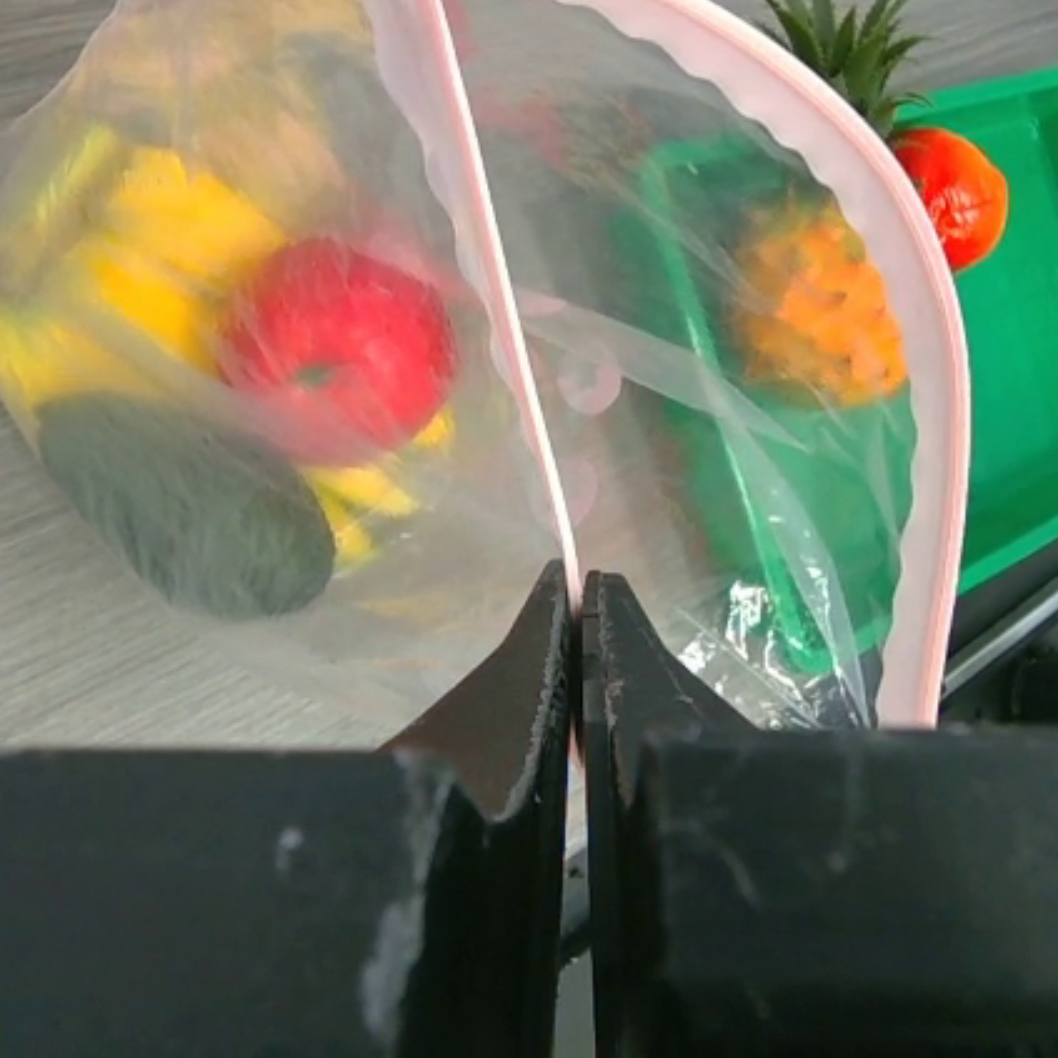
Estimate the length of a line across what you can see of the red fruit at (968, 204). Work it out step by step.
True size ≈ 7.0 cm
Opposite edges: (930, 127), (990, 249)
Size in pixels = √((990 − 930)² + (249 − 127)²) = 136 px
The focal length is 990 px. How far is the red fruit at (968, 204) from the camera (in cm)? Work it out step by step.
Depth = focal length × true size ÷ size in pixels = 990 × 7.0 ÷ 136 = 51.0 cm
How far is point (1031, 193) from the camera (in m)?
0.63
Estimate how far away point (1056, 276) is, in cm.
63.4
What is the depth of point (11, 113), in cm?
36.1
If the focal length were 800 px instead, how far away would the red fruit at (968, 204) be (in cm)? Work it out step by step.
Depth = focal length × true size ÷ size in pixels = 800 × 7.0 ÷ 136 = 41.2 cm
